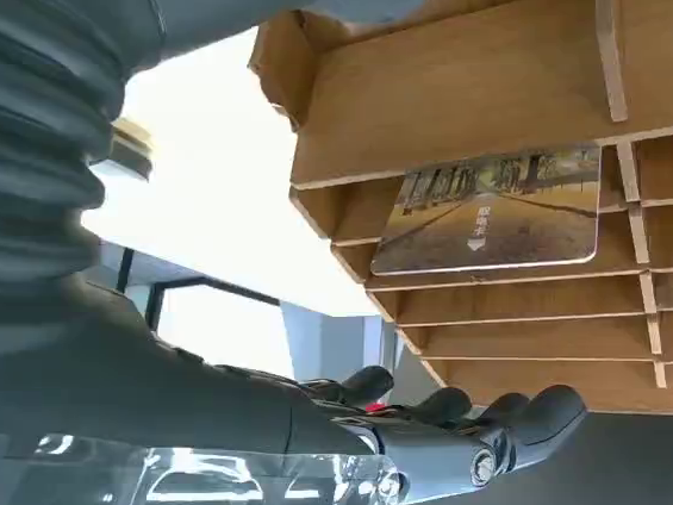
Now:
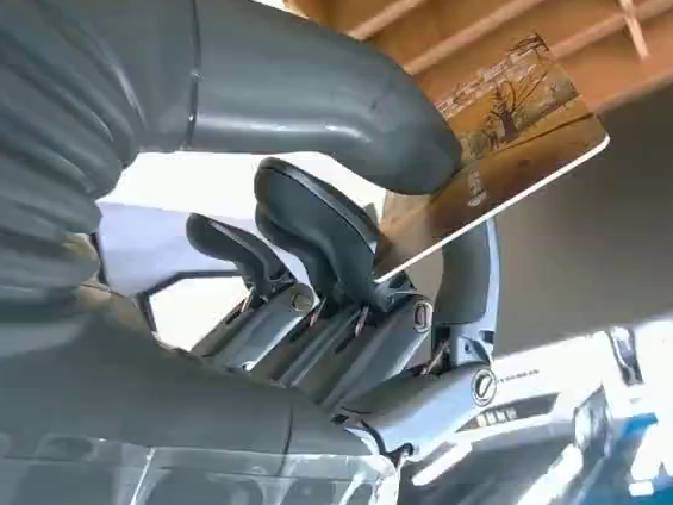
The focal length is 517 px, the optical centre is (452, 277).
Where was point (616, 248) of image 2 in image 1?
out of view
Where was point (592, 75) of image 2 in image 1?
[607, 384]
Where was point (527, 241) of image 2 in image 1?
[502, 485]
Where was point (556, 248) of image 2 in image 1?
out of view
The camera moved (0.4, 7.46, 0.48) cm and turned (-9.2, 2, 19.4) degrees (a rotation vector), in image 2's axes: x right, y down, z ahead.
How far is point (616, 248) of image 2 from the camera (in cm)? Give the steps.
Same point in image 1: out of view, so can't triangulate
Depth by eye ≈ 26.5 cm
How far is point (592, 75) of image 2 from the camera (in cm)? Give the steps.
Same point in image 1: (607, 384)
Lens distortion: small
With the camera's turn undone = (607, 384) rotated by (9.2, -2, -19.4) degrees = (598, 248)
Parallax in y = 248 - 75 = 173 px
Pixels from centre = 248 - 277 = -29 px
Depth = (focal length × move down - pixels from centre × move ahead) / parallax = (517 × 7.46 - (-29) × 0.48) / 173 = (3856.82 - (-13.92)) / 173 = 3870.74 / 173 = 22.4 cm
